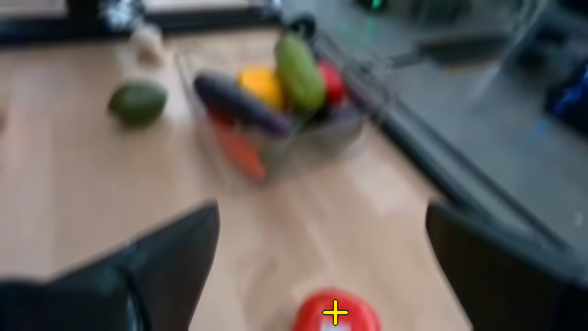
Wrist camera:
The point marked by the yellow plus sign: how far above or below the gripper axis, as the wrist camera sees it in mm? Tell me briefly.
124 mm down in the wrist view.
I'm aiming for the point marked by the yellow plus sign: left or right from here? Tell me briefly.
Right, no doubt.
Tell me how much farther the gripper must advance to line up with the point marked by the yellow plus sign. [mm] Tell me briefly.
That'd be 75 mm.
